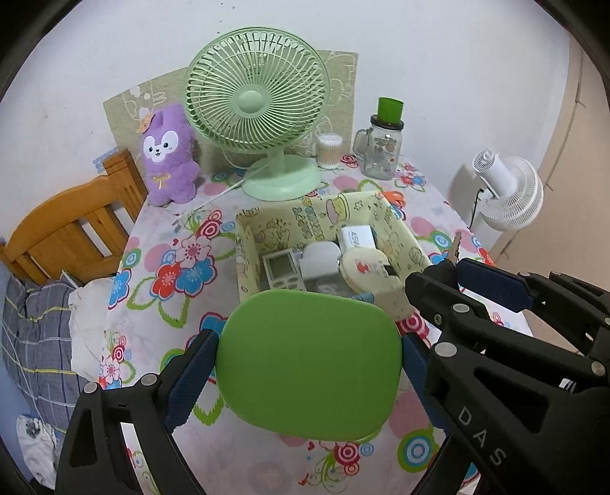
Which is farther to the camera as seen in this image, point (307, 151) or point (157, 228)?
point (307, 151)

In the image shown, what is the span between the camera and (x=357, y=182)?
1.591ft

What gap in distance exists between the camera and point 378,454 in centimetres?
19.0

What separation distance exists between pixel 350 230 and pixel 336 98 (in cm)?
37.5

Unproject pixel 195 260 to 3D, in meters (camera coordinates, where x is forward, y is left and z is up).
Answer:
(0.357, 0.187, 0.010)

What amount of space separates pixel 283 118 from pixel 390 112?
237 mm

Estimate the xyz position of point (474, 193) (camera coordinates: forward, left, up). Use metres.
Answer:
(0.797, -0.730, 0.320)

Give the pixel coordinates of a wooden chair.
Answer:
[72,232]

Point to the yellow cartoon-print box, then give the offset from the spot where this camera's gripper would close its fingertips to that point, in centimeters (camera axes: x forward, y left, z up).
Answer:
[316,217], offset (17.7, -1.2, 10.0)

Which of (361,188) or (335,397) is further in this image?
(361,188)

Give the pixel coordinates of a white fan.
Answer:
(509, 190)

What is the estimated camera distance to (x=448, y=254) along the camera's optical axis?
0.453 feet

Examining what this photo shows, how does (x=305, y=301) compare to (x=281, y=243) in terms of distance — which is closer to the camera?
(x=305, y=301)

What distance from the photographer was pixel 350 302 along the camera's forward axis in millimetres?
114

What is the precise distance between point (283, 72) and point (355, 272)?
270 millimetres

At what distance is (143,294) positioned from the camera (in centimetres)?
31.5

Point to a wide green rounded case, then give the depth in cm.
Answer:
(311, 366), 10.1 cm

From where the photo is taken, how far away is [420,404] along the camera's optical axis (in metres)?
0.222

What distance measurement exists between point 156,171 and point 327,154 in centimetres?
37.9

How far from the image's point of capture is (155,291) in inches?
12.57

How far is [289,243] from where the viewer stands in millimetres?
329
